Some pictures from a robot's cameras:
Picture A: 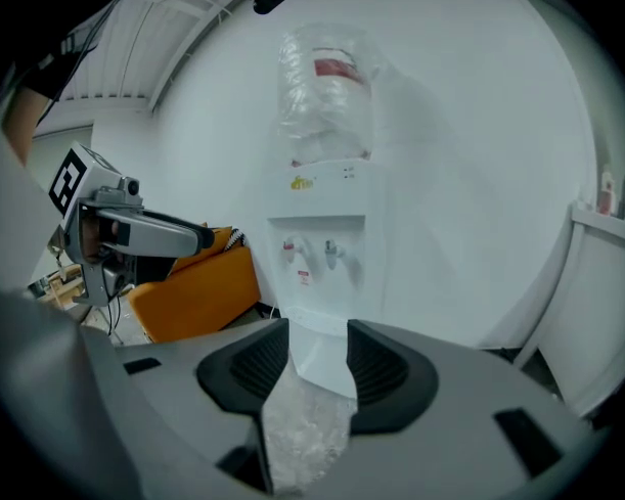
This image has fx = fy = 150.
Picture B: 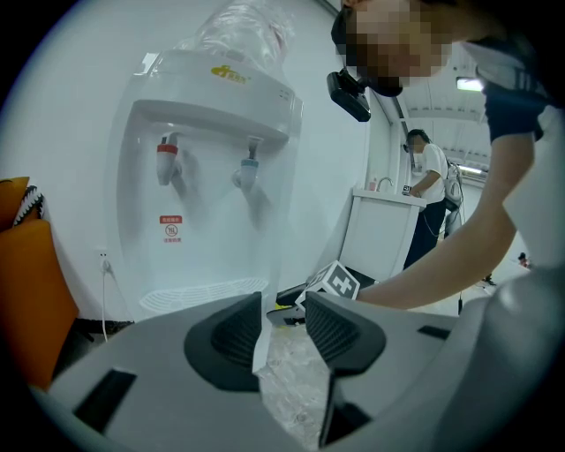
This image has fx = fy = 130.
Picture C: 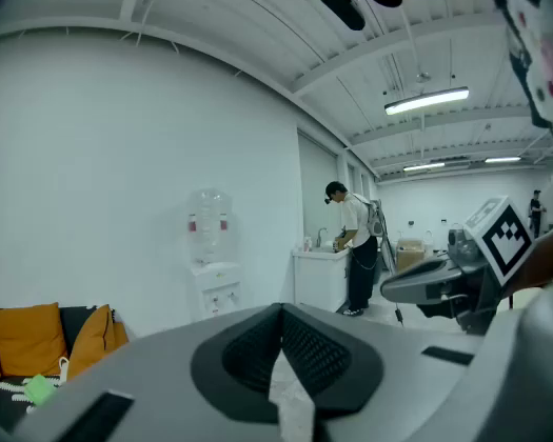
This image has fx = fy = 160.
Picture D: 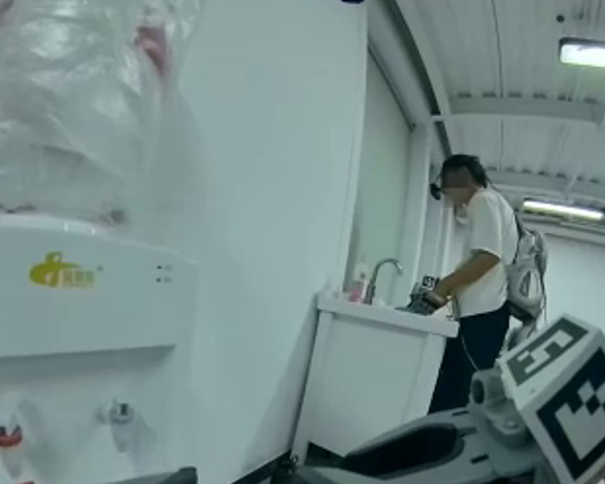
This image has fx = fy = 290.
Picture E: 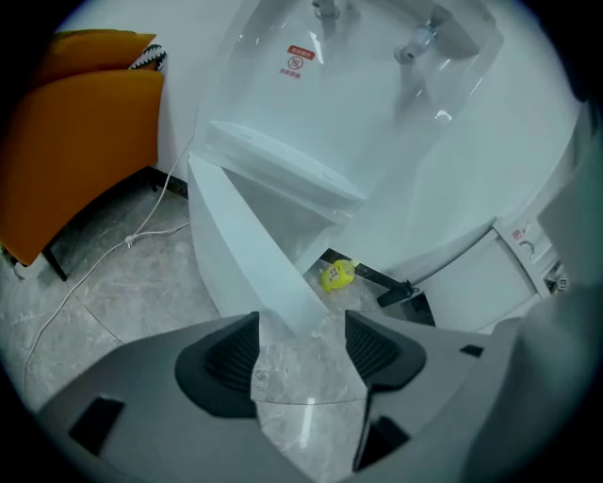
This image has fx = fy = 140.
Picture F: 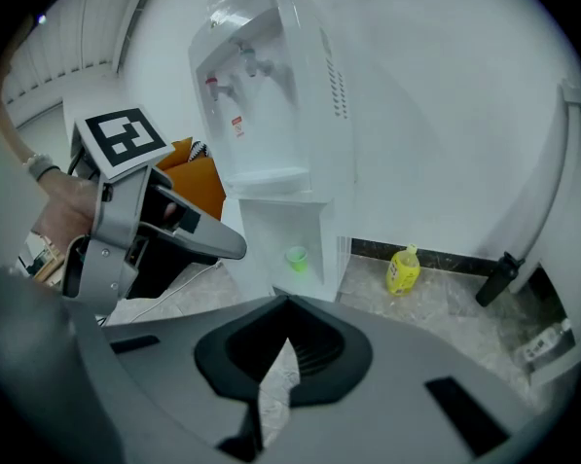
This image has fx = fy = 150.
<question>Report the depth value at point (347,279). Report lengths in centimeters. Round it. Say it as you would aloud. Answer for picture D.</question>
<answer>one hundred fifty-two centimetres</answer>
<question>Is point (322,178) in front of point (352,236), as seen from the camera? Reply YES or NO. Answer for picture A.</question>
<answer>YES</answer>
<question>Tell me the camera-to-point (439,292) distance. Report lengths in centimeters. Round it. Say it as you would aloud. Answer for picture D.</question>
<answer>one hundred thirty-two centimetres</answer>
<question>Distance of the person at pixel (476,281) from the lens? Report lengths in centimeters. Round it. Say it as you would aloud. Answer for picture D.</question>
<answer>one hundred twenty-seven centimetres</answer>
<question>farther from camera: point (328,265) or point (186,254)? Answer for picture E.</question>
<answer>point (328,265)</answer>
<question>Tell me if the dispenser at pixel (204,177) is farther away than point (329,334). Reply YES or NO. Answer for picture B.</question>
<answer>YES</answer>
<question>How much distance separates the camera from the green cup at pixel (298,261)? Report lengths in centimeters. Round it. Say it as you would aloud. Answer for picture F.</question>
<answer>fifty centimetres</answer>
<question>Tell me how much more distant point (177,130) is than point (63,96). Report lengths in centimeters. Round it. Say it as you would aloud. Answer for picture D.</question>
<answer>thirty-eight centimetres</answer>
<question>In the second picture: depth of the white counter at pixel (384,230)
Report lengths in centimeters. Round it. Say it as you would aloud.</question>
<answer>seventy-eight centimetres</answer>
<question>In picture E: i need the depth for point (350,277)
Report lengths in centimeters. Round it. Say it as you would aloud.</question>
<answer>fifty-four centimetres</answer>
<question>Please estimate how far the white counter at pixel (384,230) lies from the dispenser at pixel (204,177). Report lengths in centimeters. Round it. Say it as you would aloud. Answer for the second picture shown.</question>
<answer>one hundred two centimetres</answer>
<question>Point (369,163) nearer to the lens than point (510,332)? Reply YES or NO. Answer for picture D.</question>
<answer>NO</answer>
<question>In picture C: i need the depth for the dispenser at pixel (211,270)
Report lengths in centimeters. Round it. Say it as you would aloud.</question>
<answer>eighty-three centimetres</answer>
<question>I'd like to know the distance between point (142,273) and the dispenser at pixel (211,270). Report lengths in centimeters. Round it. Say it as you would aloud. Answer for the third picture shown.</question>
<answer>forty-seven centimetres</answer>
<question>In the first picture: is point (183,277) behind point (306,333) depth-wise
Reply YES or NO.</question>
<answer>YES</answer>
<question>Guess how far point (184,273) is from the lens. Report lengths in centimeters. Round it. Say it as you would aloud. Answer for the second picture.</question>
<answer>nineteen centimetres</answer>
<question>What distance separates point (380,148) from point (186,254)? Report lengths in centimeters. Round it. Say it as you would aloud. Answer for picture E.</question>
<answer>sixty-one centimetres</answer>
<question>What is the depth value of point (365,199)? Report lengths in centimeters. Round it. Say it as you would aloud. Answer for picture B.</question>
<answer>eighty-eight centimetres</answer>
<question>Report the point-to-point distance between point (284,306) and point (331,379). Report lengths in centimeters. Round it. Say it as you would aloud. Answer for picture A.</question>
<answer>forty centimetres</answer>
